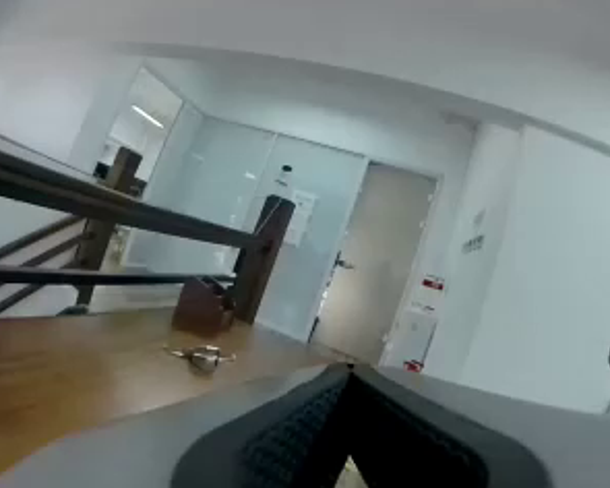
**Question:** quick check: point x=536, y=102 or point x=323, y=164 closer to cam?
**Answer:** point x=536, y=102

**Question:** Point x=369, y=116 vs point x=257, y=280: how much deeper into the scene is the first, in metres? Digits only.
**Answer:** 1.75

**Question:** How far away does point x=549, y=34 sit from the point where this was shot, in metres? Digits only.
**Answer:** 1.34

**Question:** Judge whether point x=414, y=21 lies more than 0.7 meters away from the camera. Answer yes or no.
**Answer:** Yes

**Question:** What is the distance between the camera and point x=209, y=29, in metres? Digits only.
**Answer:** 2.00

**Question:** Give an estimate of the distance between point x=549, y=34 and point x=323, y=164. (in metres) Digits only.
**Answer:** 2.77

